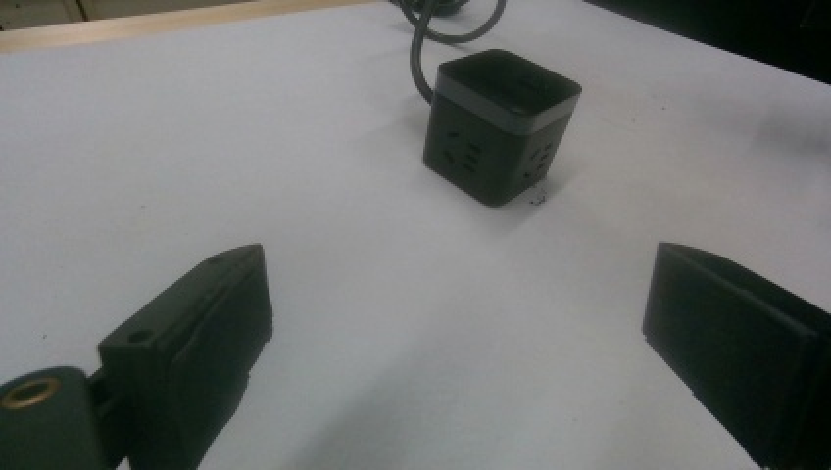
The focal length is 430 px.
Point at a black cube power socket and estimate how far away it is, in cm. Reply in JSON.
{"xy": [502, 100], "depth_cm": 19.5}
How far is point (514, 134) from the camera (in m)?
0.197
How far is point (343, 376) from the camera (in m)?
0.151
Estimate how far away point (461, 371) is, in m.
0.159
